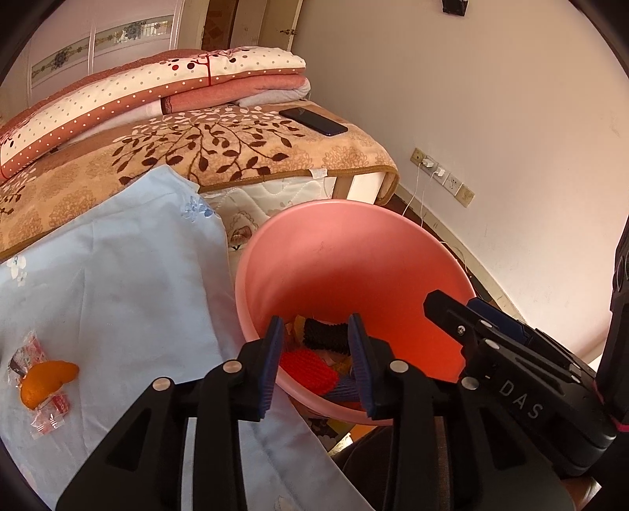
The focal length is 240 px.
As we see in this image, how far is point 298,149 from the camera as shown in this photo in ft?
1.272

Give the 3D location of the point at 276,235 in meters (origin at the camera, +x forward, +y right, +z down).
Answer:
(0.223, -0.036, -0.022)

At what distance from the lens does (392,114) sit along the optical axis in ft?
3.938

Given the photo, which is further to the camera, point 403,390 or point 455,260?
point 455,260

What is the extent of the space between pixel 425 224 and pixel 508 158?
1.916 feet

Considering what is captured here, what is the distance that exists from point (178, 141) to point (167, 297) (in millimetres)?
293

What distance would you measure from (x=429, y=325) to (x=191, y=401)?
251 mm

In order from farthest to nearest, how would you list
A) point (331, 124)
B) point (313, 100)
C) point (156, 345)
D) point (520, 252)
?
point (313, 100) → point (520, 252) → point (331, 124) → point (156, 345)

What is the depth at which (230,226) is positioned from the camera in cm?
42.3

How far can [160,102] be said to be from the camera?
1.220ft

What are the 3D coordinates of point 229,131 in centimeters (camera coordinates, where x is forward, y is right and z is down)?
(37.4, -15.5, -23.2)

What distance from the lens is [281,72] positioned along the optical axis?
45.1 cm

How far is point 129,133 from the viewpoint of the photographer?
0.319 m

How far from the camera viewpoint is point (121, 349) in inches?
5.40

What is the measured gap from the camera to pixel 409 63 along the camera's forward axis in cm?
94.7

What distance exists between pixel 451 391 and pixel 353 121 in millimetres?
1760

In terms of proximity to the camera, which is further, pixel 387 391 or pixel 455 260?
pixel 455 260
